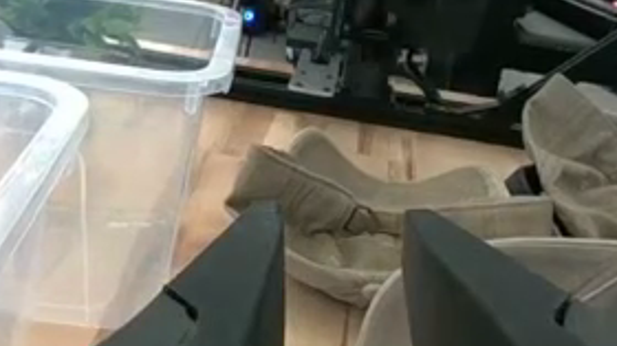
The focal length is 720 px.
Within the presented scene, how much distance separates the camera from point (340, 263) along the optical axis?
47.0 cm

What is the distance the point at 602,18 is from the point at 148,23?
3.142 ft

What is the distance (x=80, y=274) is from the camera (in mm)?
371

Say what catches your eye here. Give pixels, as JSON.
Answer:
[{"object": "tan hats", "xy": [613, 181]}]

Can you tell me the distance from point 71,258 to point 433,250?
308 millimetres

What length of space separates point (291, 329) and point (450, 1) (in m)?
0.292

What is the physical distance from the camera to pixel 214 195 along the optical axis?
1.833 ft

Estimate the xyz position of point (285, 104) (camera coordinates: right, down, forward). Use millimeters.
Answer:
(-27, -78, 798)

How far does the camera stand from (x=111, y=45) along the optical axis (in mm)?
474

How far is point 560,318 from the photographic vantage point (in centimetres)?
7.3

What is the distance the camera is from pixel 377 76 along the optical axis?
30.83 inches

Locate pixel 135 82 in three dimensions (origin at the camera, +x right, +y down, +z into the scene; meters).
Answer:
(-0.080, -0.042, 0.324)

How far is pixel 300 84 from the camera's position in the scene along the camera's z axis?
2.678 ft

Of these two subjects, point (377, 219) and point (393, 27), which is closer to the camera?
point (377, 219)

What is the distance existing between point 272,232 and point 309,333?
315 millimetres

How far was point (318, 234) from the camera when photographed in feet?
1.636
